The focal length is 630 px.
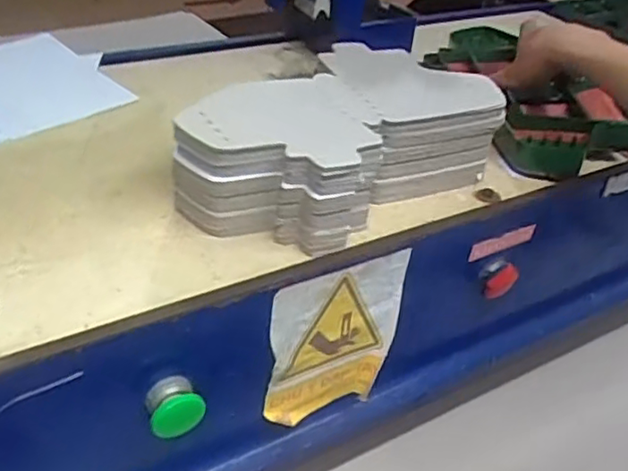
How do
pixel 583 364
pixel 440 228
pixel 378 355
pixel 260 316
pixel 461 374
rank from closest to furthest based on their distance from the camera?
pixel 260 316 < pixel 440 228 < pixel 378 355 < pixel 461 374 < pixel 583 364

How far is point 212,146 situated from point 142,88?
0.306 m

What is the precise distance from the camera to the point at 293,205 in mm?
477

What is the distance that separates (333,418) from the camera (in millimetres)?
591

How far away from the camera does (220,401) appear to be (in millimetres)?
510

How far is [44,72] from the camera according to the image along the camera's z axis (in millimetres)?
727

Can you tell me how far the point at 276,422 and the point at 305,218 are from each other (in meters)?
0.194

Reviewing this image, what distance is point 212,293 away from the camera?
0.434 m

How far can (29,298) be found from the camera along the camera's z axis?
42.7cm

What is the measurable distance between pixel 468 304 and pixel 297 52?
15.35 inches

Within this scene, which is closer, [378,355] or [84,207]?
[84,207]

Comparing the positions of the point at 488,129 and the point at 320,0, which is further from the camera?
the point at 320,0

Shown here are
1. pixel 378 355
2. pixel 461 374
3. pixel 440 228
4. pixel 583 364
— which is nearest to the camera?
pixel 440 228

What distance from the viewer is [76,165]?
56.7 centimetres

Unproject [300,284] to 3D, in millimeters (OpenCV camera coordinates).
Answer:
(-10, 36, 464)

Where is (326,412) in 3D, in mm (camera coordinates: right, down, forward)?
(11, 165, 589)

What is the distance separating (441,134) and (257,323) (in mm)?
222

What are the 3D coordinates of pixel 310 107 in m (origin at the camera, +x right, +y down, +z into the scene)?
(-0.003, -0.120, 0.597)

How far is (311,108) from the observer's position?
59.8cm

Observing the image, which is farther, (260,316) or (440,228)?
(440,228)

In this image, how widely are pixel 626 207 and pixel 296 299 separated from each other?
1.366 ft

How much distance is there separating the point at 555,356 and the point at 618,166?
1.061 feet

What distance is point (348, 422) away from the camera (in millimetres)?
598
